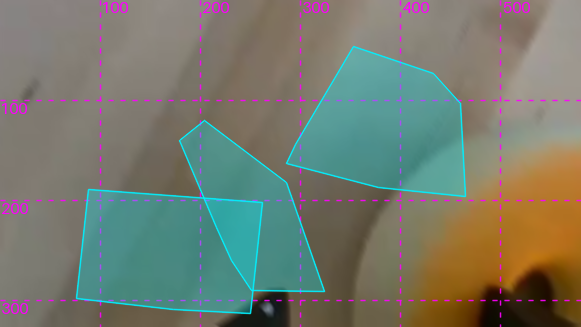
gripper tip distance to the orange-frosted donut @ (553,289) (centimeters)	3.6
